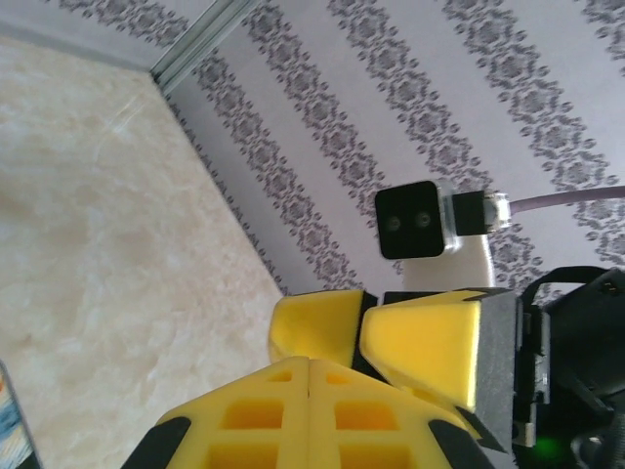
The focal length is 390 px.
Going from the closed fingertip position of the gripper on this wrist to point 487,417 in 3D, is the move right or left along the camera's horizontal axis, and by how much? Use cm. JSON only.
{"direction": "right", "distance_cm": 5.8}

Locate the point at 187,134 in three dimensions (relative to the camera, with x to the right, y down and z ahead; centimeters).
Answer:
(-23.5, -20.5, 76.2)

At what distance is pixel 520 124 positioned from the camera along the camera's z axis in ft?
1.820

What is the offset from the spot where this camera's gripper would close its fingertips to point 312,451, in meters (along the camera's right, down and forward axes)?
(0.000, -0.003, -0.039)

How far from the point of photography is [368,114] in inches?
24.92

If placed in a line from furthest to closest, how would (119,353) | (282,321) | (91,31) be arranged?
1. (91,31)
2. (119,353)
3. (282,321)

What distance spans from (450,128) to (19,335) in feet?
1.935

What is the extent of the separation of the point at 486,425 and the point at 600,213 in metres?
0.560

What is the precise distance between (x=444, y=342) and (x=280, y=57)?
655 millimetres

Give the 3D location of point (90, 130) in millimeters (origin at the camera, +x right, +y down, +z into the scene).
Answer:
(-275, -137, 485)

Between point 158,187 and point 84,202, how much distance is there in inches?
5.05

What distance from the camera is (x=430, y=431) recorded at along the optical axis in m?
0.061

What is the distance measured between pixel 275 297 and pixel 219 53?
459 mm

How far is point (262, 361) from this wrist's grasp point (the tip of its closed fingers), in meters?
0.459

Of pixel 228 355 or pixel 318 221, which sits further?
pixel 318 221

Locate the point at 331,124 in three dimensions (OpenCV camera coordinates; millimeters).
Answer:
(44, -194, 658)

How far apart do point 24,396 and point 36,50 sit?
1.392 ft

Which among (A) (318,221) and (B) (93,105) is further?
(A) (318,221)

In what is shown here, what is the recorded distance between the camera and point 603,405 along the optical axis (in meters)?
0.209

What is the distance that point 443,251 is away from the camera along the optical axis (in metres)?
0.202

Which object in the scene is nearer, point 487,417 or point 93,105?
point 487,417

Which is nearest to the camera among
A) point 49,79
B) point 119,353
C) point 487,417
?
point 487,417

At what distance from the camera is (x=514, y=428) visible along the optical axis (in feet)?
0.519

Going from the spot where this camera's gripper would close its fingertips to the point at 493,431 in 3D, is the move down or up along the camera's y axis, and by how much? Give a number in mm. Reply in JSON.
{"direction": "down", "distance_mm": 30}

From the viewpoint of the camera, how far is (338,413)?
0.069 meters

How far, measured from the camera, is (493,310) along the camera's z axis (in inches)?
5.27

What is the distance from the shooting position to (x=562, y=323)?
21.3 cm
